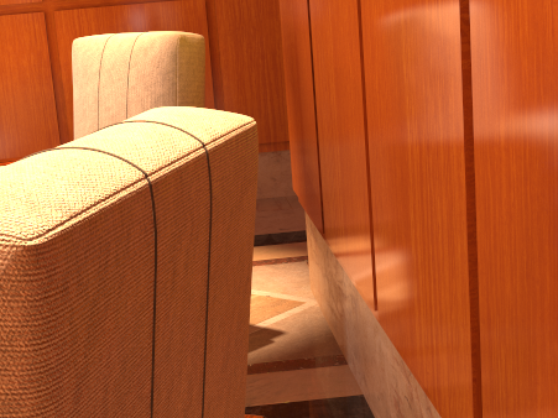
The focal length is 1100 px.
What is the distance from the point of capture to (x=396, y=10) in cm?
187

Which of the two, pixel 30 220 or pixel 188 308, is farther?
pixel 188 308

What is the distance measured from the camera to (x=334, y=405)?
112 inches

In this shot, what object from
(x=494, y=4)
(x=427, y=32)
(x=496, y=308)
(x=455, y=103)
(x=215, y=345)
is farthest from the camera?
(x=427, y=32)

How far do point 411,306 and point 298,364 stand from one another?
1256mm

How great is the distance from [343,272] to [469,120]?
63.0 inches

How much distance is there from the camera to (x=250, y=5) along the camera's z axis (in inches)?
218

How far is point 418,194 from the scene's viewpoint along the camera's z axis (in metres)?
1.83

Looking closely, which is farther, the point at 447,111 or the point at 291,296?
the point at 291,296

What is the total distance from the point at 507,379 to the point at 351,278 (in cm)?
141

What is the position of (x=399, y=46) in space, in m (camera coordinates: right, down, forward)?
(0.20, -0.27, 1.88)

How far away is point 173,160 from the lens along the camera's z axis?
0.87 m

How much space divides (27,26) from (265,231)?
163 centimetres

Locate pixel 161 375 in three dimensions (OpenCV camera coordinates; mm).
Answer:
(-94, 132, 864)

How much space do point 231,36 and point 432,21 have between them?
4006 millimetres

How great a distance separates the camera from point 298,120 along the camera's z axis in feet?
11.5

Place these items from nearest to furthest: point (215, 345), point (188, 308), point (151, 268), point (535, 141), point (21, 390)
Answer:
1. point (21, 390)
2. point (151, 268)
3. point (188, 308)
4. point (215, 345)
5. point (535, 141)

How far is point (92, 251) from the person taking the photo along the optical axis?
2.29ft

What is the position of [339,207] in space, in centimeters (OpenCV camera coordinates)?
(15, 0, 277)

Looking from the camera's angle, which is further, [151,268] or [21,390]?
[151,268]

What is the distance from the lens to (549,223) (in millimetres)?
1185

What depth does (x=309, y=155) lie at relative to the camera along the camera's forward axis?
3.29 m

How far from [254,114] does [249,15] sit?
1.62 feet
